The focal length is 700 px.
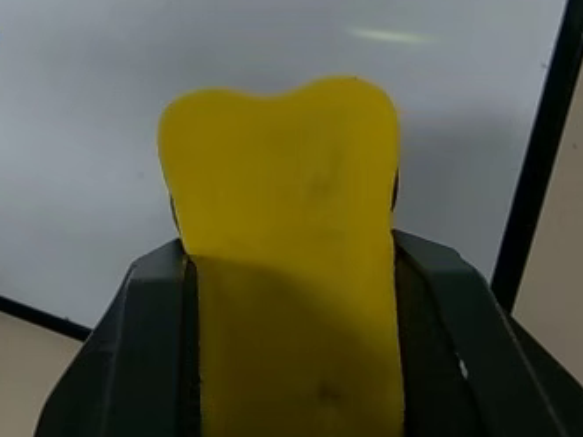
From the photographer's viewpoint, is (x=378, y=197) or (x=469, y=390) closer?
(x=469, y=390)

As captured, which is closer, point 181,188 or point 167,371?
point 167,371

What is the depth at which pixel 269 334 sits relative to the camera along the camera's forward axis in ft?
0.276

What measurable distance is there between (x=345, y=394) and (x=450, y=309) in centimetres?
1.6

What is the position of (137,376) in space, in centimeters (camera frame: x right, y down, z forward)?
(-1.5, 1.5, 6.6)

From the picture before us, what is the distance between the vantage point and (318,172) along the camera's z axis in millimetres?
93

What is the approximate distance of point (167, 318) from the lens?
0.242 feet

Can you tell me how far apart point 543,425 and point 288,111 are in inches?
2.01

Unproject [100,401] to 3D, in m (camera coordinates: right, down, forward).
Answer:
(-0.018, 0.018, 0.066)

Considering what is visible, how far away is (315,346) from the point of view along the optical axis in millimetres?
84

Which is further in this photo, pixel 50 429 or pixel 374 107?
pixel 374 107

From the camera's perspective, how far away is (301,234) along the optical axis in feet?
0.292

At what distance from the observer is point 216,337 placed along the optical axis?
0.084 metres

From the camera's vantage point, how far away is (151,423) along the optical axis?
6.3 cm

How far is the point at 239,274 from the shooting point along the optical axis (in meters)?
0.087

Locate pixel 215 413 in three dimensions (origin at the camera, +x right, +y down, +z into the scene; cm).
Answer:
(-0.9, 2.3, 8.3)

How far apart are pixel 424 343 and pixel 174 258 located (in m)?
0.033

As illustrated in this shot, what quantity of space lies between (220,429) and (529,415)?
0.116 feet

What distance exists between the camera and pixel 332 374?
3.26 inches

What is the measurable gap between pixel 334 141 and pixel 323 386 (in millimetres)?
33

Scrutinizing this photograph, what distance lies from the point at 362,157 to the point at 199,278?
0.090 feet
